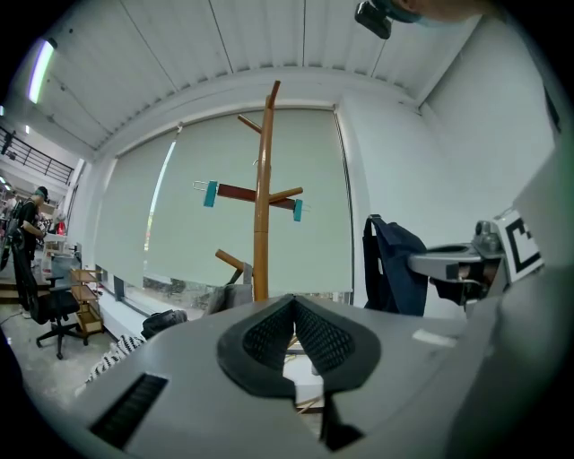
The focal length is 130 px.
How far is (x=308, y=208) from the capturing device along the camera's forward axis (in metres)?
0.90

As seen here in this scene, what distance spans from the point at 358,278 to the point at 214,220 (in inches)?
42.14

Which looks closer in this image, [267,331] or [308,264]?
[267,331]

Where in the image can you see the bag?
[395, 268]

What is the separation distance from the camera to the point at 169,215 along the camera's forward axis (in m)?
0.94

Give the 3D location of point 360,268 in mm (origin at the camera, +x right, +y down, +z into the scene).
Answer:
(466, 252, 779)

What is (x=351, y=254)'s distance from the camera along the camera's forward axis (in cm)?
84.4

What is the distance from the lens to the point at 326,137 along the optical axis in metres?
1.00

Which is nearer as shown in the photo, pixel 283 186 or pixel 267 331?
pixel 267 331

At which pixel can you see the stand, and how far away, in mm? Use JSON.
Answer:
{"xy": [263, 207], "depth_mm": 298}

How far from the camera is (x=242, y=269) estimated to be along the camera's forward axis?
0.883 feet

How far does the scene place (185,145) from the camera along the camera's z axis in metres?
1.07

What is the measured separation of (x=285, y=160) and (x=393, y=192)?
769 millimetres

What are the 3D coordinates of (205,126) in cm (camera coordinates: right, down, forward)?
(-86.2, -108.2, 109.9)

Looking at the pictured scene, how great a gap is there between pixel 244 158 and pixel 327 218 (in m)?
0.81

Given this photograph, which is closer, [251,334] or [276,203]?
[251,334]

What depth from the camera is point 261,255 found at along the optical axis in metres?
0.28

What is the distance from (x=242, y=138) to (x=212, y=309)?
4.226ft

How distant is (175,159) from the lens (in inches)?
41.20
